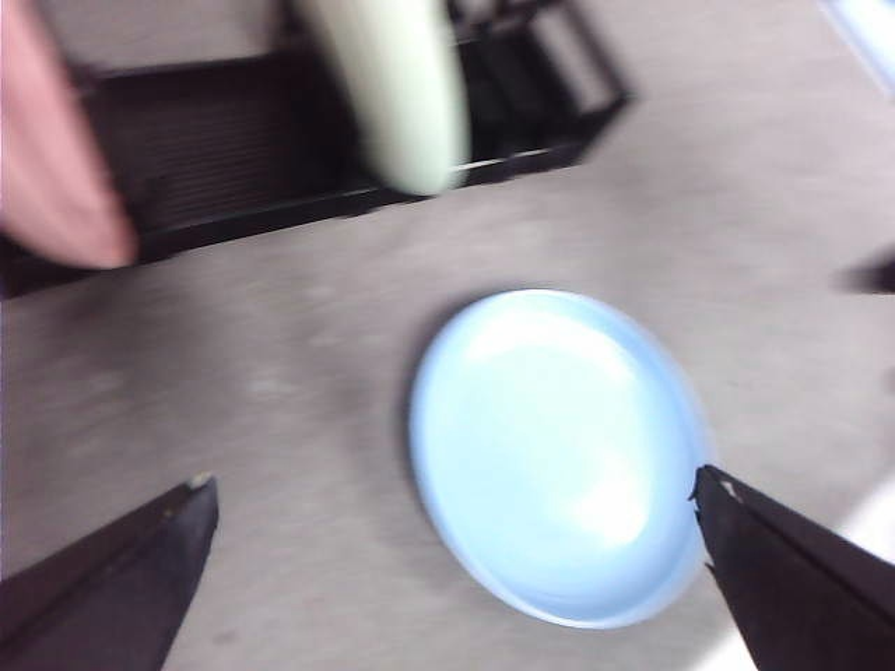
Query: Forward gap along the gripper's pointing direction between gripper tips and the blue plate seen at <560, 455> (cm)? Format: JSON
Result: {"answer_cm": 25}
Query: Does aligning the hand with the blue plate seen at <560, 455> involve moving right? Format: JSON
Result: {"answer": true}
